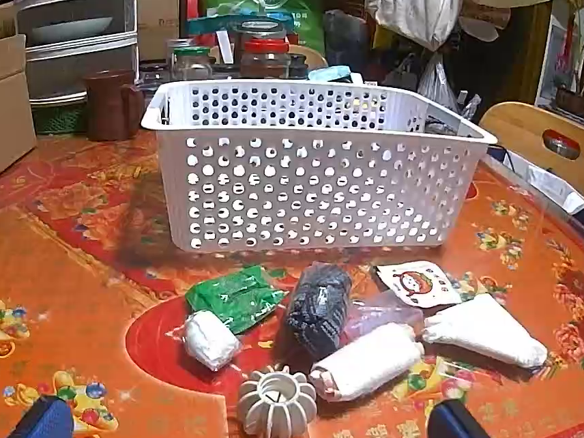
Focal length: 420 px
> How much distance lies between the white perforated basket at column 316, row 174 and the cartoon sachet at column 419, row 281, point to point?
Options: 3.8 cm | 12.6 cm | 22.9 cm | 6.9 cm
12.6 cm
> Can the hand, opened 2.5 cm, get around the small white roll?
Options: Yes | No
No
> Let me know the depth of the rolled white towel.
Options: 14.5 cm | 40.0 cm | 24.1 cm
24.1 cm
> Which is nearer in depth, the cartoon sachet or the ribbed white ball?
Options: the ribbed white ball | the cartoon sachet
the ribbed white ball
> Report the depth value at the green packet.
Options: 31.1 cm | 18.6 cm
31.1 cm
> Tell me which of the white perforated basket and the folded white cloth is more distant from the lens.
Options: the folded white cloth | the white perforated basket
the white perforated basket
